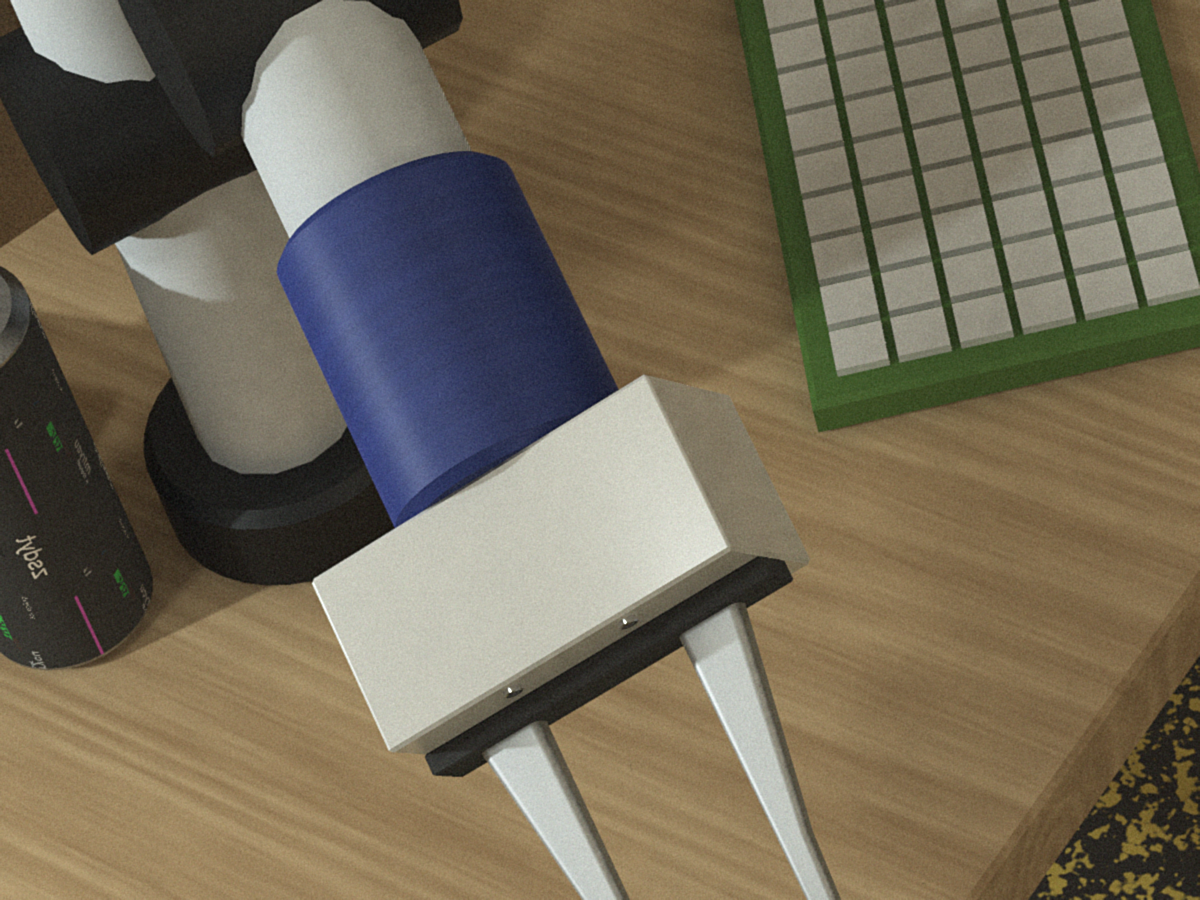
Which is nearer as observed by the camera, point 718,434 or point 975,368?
point 718,434

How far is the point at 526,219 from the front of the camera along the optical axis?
1.133 meters

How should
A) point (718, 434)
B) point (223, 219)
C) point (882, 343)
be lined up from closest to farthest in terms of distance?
point (718, 434)
point (223, 219)
point (882, 343)

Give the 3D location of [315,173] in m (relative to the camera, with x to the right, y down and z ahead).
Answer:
(-0.070, -0.068, 1.131)

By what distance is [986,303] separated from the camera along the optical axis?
1392 millimetres

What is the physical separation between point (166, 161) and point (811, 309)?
23.2cm

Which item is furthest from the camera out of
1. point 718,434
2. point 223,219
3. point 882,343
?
point 882,343

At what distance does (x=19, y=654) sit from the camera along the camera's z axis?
1.391 metres

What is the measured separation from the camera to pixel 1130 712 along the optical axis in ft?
4.327

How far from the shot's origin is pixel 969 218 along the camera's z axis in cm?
141.6

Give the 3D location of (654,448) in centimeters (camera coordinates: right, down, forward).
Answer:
(1.3, 0.0, 108.6)

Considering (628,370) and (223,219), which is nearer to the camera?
(223,219)

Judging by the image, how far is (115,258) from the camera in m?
1.508

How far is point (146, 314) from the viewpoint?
4.441ft

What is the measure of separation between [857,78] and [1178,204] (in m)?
0.120

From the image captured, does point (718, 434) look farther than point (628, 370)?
No

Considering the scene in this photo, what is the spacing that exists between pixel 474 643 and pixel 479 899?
222 millimetres

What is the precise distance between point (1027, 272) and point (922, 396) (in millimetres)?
51

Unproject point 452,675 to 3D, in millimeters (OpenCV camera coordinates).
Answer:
(-35, 54, 1104)

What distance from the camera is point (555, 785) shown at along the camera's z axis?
3.652ft

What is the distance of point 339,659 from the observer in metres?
1.377

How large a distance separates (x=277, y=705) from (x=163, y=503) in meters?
0.076

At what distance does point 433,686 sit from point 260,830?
9.78 inches
